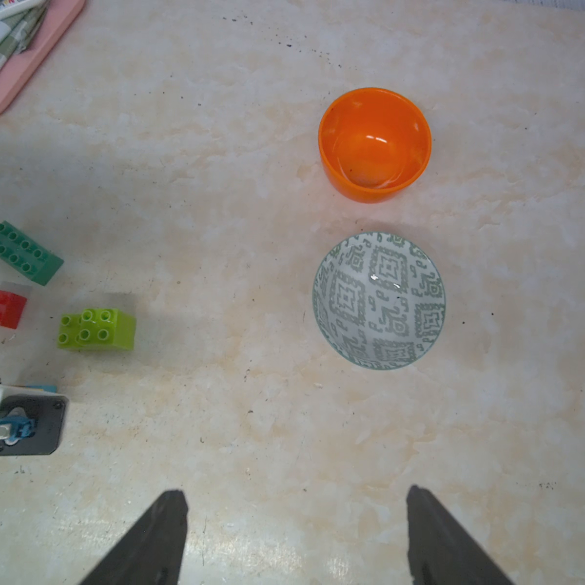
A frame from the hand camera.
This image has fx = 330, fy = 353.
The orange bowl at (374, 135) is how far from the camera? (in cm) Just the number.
34.9

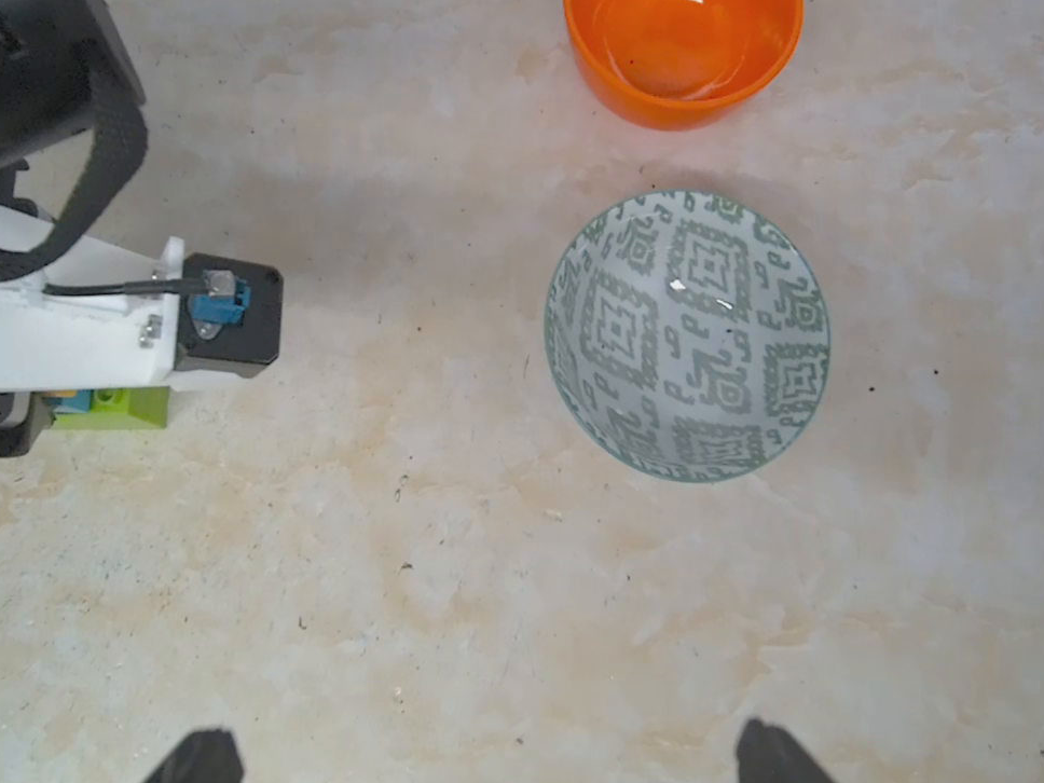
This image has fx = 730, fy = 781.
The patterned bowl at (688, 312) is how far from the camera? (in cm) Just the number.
32.9

